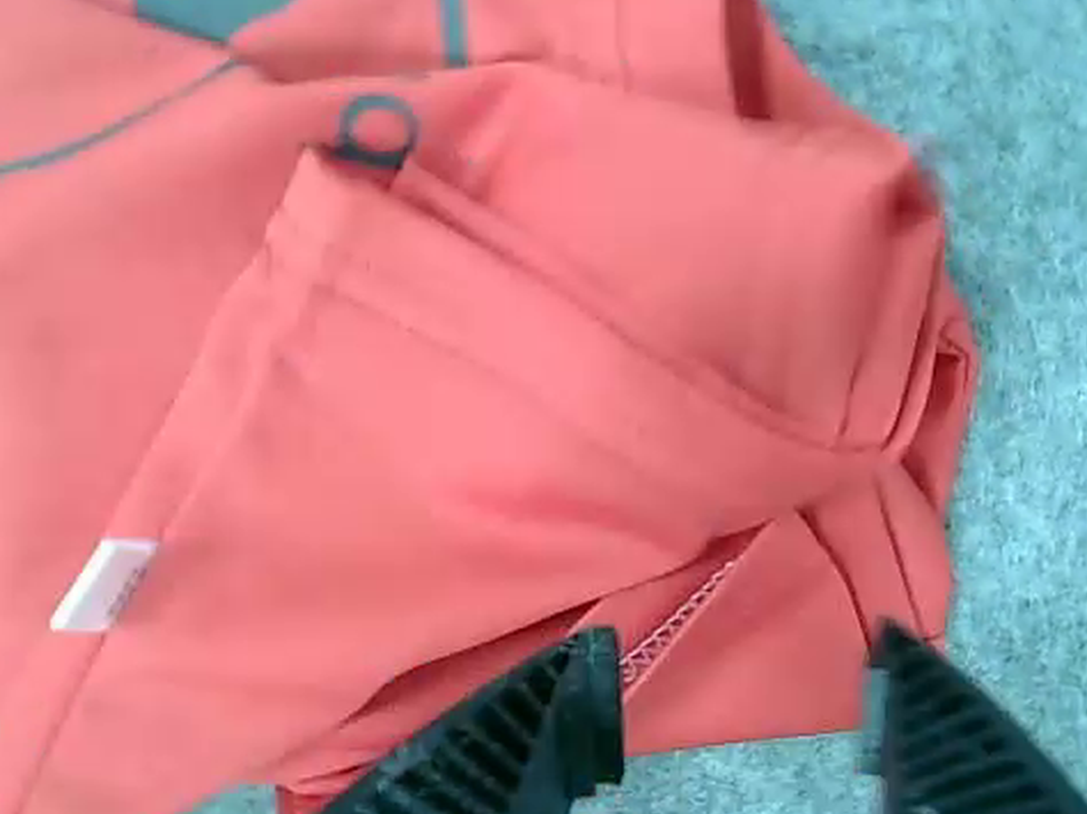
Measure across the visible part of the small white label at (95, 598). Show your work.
Physical size ≈ 2.0 cm
Edges: (73, 631), (134, 540)
Size in the image = √((134 − 73)² + (631 − 540)²) = 110 px
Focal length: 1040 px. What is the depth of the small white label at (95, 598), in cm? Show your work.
Depth = focal length × physical size / size in the image = 1040 × 2.0 / 110 = 18.9 cm
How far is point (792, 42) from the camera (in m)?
0.194
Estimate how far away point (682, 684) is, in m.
0.196
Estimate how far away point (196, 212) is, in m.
0.186
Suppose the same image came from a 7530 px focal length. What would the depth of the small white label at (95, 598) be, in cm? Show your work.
Depth = focal length × physical size / size in the image = 7530 × 2.0 / 110 = 136.9 cm
